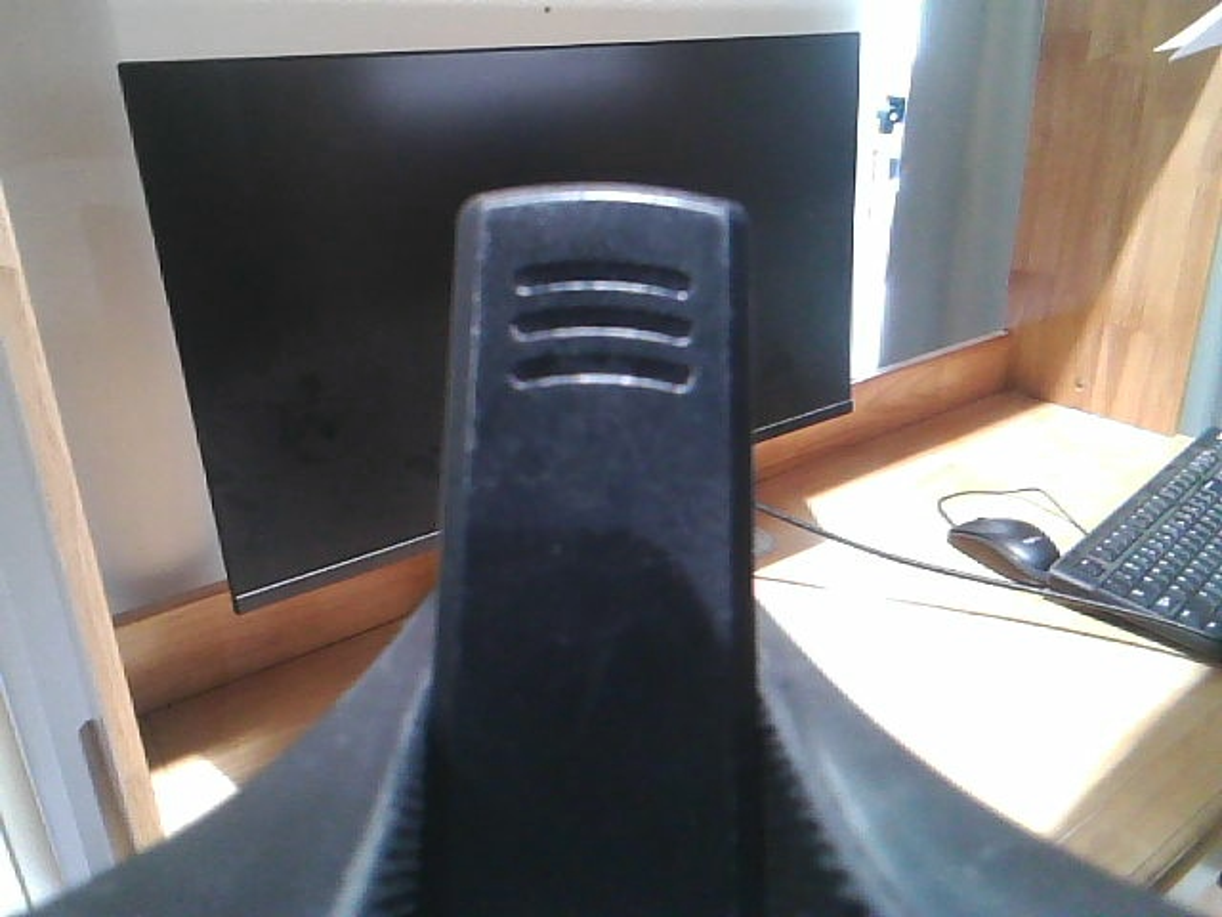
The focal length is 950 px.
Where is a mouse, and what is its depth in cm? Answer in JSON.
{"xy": [1001, 543], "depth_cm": 86.1}
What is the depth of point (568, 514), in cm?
9.8
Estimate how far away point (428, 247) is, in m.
0.591
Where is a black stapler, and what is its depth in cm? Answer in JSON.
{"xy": [594, 478], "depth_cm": 9.9}
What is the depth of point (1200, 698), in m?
0.679
